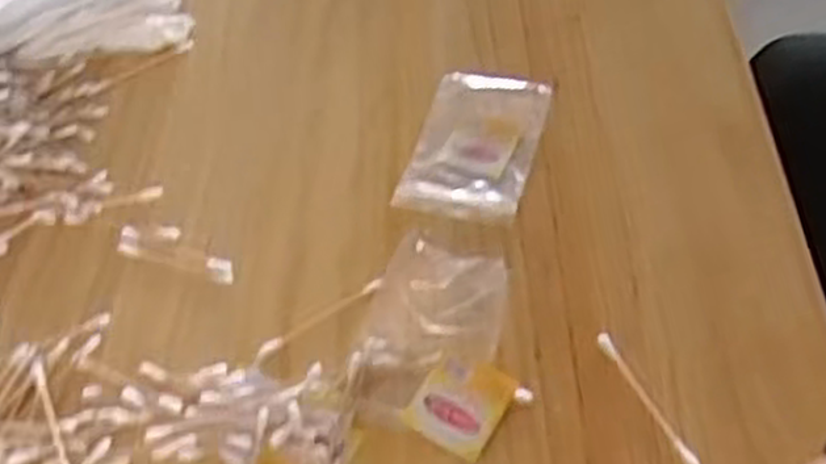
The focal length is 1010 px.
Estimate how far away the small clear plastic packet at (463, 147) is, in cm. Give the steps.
Opposite edges: (495, 75), (449, 218)
Physical span ≈ 8.5 cm
Span in pixels = √((495 − 449)² + (218 − 75)²) = 150 px
Distance from the camera = focal length × physical span ÷ span in pixels = 1010 × 8.5 ÷ 150 = 57.2 cm
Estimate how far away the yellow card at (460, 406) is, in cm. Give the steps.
Opposite edges: (492, 362), (438, 447)
Physical span ≈ 4.7 cm
Span in pixels = √((492 − 438)² + (447 − 362)²) = 101 px
Distance from the camera = focal length × physical span ÷ span in pixels = 1010 × 4.7 ÷ 101 = 47.0 cm
